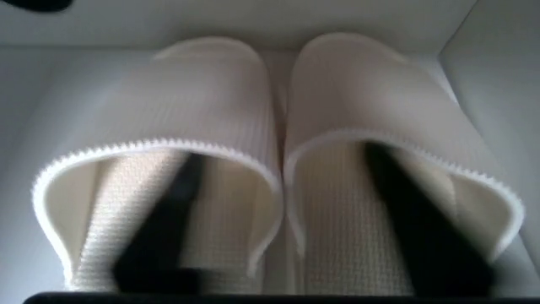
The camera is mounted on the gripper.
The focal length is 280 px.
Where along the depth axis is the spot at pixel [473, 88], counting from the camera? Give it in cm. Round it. 15
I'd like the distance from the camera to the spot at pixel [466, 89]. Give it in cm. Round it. 16
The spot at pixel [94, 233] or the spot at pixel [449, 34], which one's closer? spot at pixel [94, 233]
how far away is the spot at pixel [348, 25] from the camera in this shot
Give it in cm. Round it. 17
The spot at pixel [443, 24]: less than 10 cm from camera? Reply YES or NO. NO.
